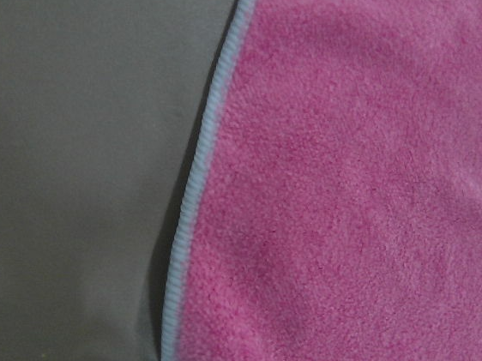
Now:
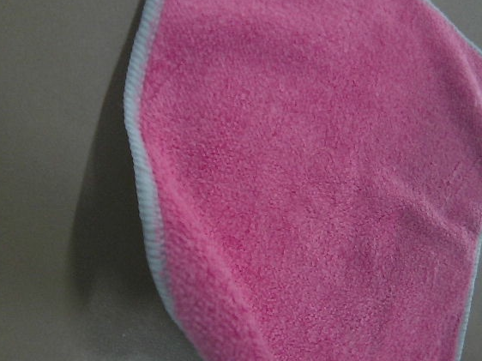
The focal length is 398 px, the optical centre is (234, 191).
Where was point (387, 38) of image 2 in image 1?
[468, 35]
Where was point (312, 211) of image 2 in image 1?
[391, 210]
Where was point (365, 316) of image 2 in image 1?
[437, 322]
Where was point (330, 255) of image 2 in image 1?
[407, 257]
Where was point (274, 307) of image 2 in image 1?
[350, 307]
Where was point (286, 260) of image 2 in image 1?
[364, 259]
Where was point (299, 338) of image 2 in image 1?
[374, 341]
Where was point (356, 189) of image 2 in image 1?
[434, 190]
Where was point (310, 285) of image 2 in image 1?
[386, 286]
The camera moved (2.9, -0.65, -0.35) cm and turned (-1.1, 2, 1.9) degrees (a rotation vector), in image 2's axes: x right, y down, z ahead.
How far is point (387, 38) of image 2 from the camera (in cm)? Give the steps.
In image 1: (468, 35)
Lens distortion: small
Without the rotation = (468, 35) rotated by (1.1, -2, -1.9) degrees = (446, 22)
Shift in x = 446 - 387 = 59 px
Pixels from centre = 446 - 234 = 212 px
Depth = (focal length * move right - pixels from centre * move ahead) / shift = (398 * 2.9 - 212 * (-0.35)) / 59 = (1154.2 - (-74.2)) / 59 = 1228.4 / 59 = 20.8 cm
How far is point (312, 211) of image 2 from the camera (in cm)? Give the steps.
In image 1: (391, 210)
Lens distortion: small
Without the rotation = (391, 210) rotated by (1.1, -2, -1.9) degrees = (375, 197)
Shift in x = 375 - 312 = 63 px
Pixels from centre = 375 - 234 = 141 px
Depth = (focal length * move right - pixels from centre * move ahead) / shift = (398 * 2.9 - 141 * (-0.35)) / 63 = (1154.2 - (-49.35)) / 63 = 1203.55 / 63 = 19.1 cm
